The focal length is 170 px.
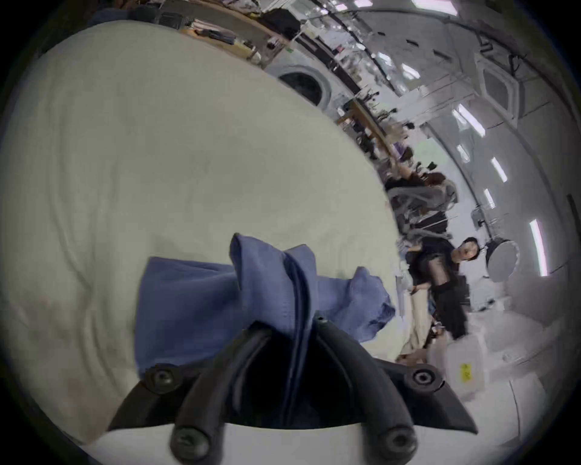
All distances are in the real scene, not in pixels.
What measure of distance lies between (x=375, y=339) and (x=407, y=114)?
22.310ft

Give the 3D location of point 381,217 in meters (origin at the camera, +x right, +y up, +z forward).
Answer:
(0.409, 0.071, 0.710)

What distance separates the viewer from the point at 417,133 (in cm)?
454.7

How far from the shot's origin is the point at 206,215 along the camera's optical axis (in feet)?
0.622

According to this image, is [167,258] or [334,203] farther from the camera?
[334,203]

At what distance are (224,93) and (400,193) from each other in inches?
59.82

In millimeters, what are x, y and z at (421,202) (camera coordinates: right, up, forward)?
(1168, 268, 1242)

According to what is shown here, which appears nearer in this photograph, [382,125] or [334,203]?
[334,203]

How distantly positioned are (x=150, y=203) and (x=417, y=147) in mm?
5826

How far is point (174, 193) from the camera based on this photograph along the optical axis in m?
0.168

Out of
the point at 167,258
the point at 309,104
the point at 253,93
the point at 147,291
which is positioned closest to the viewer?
the point at 147,291

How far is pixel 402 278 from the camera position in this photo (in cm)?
64.2

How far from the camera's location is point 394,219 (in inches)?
37.63

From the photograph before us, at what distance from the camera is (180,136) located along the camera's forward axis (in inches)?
7.57

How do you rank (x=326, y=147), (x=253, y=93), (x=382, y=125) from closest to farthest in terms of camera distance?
1. (x=253, y=93)
2. (x=326, y=147)
3. (x=382, y=125)

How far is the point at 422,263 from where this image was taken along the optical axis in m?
1.281

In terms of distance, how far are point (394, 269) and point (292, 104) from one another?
759 millimetres

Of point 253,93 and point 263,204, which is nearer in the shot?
point 263,204

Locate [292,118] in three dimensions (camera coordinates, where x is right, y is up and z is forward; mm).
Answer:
(5, 360, 468)

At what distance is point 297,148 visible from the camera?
406 millimetres

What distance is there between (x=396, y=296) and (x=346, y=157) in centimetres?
60.3

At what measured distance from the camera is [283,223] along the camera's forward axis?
27.2 centimetres

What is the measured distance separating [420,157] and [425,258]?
3.980 meters
